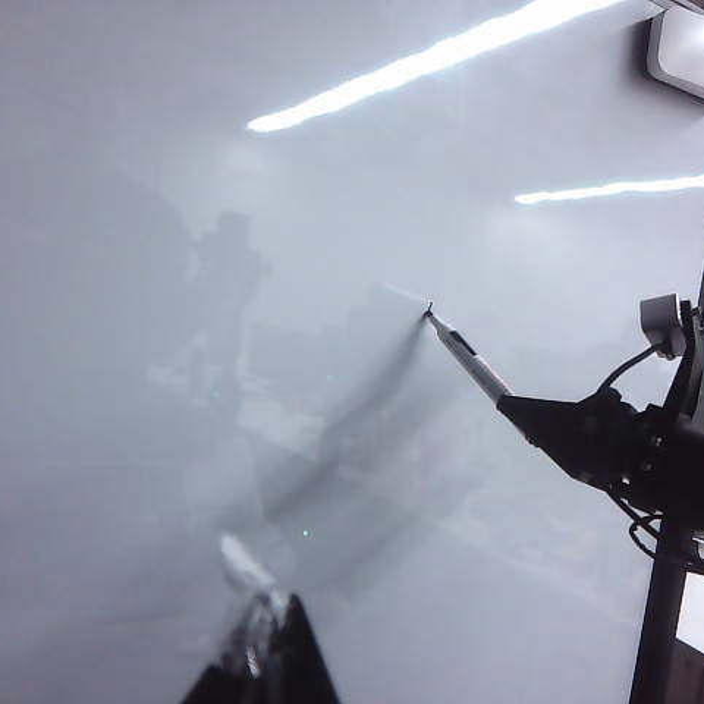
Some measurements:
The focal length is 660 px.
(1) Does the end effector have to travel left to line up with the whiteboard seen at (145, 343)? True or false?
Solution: True.
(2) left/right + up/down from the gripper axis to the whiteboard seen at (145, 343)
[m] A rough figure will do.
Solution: 0.12 m left; 0.13 m down.
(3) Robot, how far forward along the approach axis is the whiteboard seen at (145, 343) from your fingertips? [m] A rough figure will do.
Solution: 0.32 m forward.
